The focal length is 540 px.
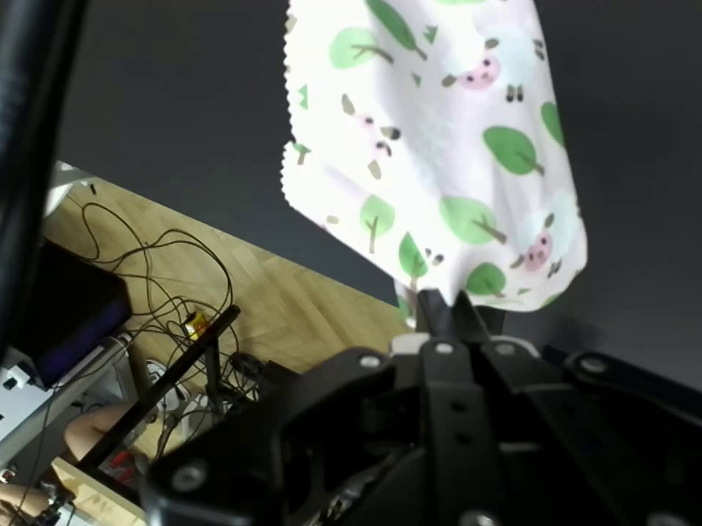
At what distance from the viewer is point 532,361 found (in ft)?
0.409

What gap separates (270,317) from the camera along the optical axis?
7.021 ft

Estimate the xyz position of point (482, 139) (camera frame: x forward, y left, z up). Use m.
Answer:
(0.162, -0.039, 0.037)

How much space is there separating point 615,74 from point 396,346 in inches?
12.68

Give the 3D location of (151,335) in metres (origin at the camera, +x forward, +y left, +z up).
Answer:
(2.644, 0.988, -0.360)

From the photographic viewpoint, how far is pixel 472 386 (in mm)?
106

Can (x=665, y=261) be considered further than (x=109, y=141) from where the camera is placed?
No

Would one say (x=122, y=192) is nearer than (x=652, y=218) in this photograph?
No

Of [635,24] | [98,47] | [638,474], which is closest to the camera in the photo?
[638,474]

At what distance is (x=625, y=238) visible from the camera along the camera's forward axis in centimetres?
43.5

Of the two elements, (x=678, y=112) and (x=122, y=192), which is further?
(x=122, y=192)

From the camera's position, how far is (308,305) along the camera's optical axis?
6.513 feet

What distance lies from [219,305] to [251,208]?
172.5cm

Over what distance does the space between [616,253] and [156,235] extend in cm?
199.6

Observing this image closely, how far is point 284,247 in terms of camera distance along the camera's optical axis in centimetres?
62.2

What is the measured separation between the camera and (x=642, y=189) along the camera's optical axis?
40.7cm

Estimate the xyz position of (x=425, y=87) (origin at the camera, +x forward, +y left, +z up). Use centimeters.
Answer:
(16.0, -2.2, 5.2)

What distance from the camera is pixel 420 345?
0.138 m

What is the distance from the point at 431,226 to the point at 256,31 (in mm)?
384

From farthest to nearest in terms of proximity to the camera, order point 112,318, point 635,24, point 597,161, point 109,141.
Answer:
point 112,318, point 109,141, point 597,161, point 635,24

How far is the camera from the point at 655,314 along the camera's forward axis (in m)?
0.463

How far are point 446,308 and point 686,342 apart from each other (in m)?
0.412

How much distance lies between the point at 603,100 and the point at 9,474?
2.931 m
